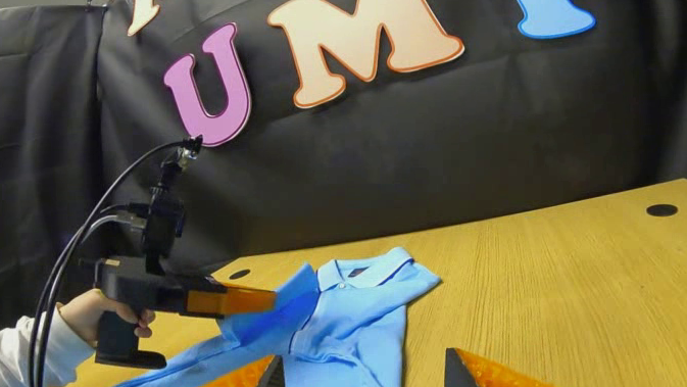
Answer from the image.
Input: What's the as-the-crow-flies distance from the spot at pixel (x=337, y=13) to the table at (x=628, y=300), in centimeters? Reply in plain English.
Output: Straight-line distance, the spot at pixel (x=337, y=13) to the table at (x=628, y=300): 74.6 cm.
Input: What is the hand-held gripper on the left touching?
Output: It is touching the sleeve of a light blue shirt.
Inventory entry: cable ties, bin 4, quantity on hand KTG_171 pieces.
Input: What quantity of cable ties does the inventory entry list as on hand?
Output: The entry lists KTG_171 pieces on hand.
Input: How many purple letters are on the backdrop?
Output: One
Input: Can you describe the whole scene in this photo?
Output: A light blue collared shirt lies on a wood-grain table in front of a black cloth backdrop decorated with large colourful letters. On the left, a hand holds a black gripper with orange fingers and cables running from it. The orange and black tips of another gripper show at the bottom edge.
